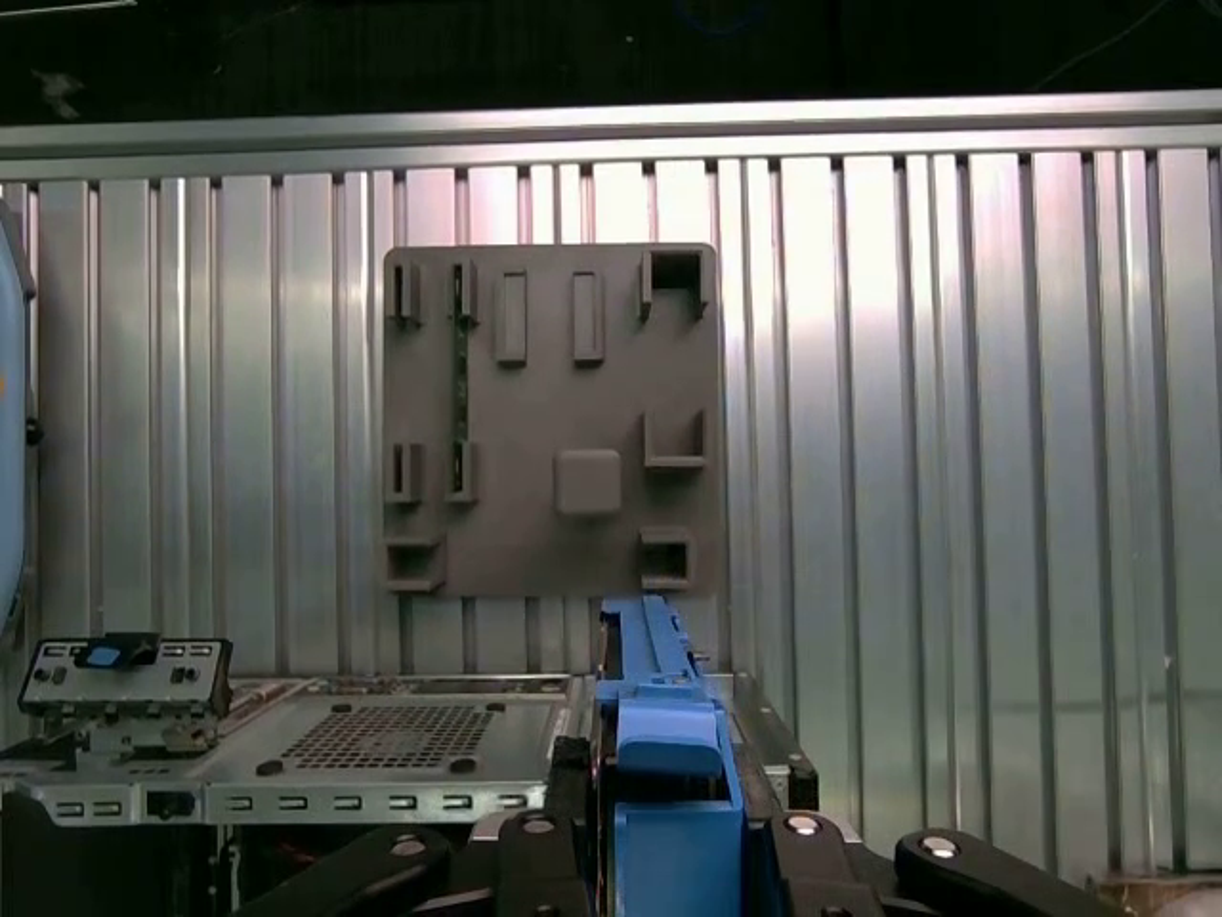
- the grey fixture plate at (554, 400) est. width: 207mm
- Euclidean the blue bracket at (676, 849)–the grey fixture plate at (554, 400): 363mm
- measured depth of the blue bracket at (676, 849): 118mm
